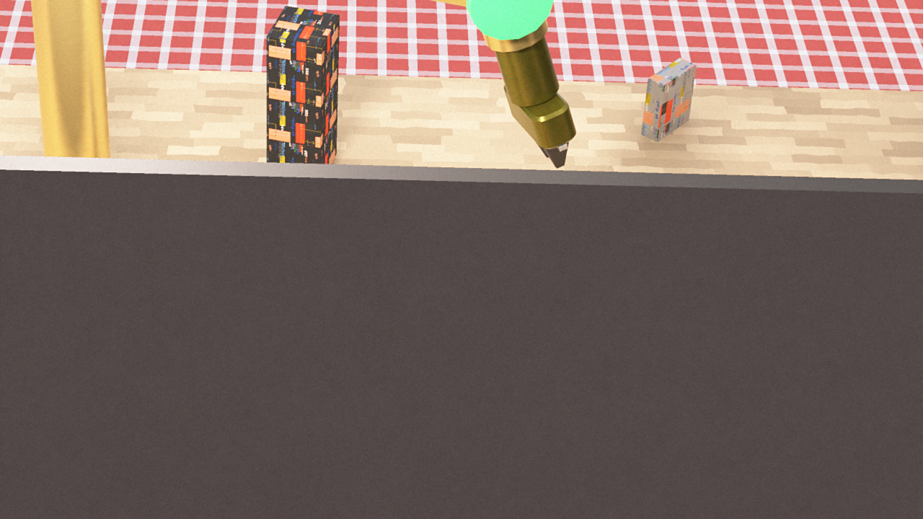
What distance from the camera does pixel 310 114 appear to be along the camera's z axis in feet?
8.407

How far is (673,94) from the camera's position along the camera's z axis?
2.721 metres

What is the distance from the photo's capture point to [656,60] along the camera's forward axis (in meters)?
4.090

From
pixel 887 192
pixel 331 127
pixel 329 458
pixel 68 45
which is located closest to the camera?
pixel 887 192

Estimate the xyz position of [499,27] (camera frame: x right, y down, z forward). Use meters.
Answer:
(0.040, -0.249, 2.291)

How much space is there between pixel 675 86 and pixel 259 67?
1438 millimetres

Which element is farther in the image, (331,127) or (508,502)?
(331,127)

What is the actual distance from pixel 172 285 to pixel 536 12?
65.7 centimetres

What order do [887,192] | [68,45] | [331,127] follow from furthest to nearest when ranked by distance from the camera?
[331,127] > [68,45] > [887,192]

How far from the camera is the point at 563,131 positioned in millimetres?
2366

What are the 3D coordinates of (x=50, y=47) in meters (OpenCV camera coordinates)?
(-0.418, -0.215, 2.176)

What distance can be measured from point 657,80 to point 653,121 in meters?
0.058

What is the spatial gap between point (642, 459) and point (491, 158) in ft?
2.732

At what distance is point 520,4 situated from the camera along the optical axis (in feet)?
7.481

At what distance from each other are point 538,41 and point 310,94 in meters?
0.338

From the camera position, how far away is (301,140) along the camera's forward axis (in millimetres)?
2587

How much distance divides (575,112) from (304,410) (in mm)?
1004

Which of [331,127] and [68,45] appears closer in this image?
[68,45]

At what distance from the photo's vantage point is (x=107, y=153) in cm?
228.0

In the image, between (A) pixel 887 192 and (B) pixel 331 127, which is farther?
(B) pixel 331 127

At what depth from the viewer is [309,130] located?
2.576 metres

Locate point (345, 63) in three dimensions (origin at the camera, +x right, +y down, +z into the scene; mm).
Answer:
(-217, -369, 4021)

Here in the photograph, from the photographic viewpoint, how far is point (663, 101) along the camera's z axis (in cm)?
270.6
